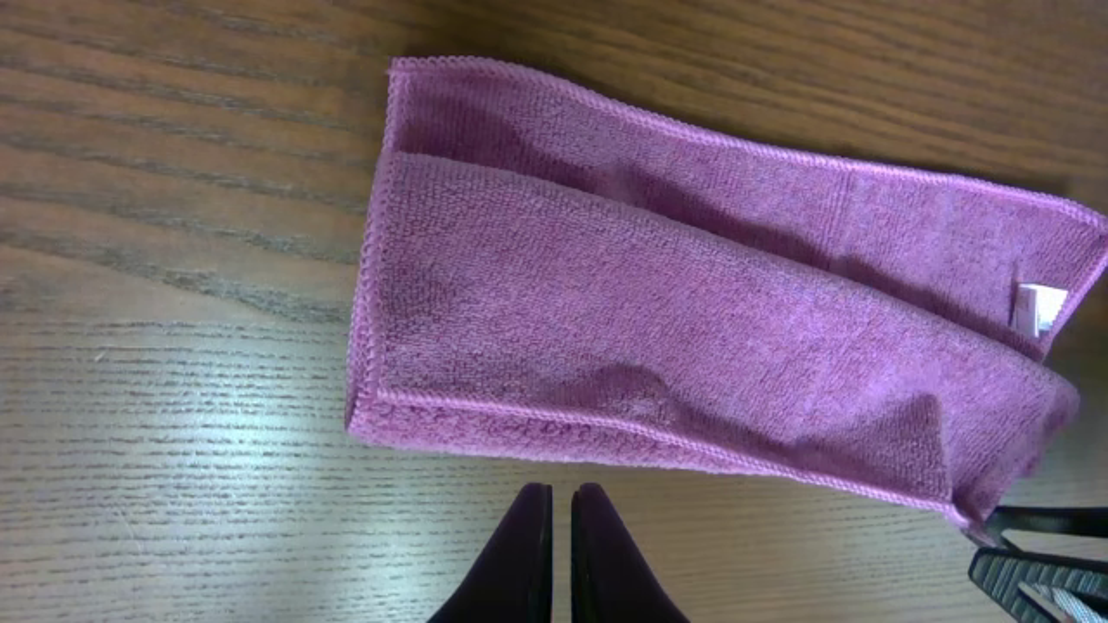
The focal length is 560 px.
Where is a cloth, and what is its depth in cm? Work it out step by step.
Pixel: (663, 295)
Edges: (701, 469), (752, 143)
Apparent size = √((752 - 701)² + (469 - 143)²) = 330 px
True size ≈ 11.8 cm
Distance from the camera = focal length · true size / apparent size = 560 · 11.8 / 330 = 20.0 cm
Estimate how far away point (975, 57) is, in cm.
21.6
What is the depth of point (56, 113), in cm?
14.4
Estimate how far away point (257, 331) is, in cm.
17.1
